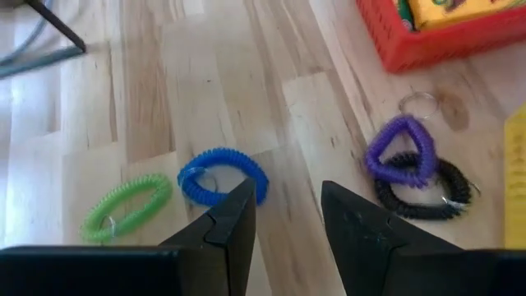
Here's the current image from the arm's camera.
(1) How far is the green coil @ (95, 234) from the end of the gripper fingers? Measure in centimeters. A rough figure will do.
Solution: I'd put it at 15 centimetres.
(2) How far is the black coil @ (406, 159) from the end of the gripper fingers? Measure in centimeters. A rough figure will do.
Solution: I'd put it at 10 centimetres.
(3) How far is the purple coil @ (404, 123) from the end of the gripper fingers? Measure in centimeters. A rough figure will do.
Solution: I'd put it at 11 centimetres.
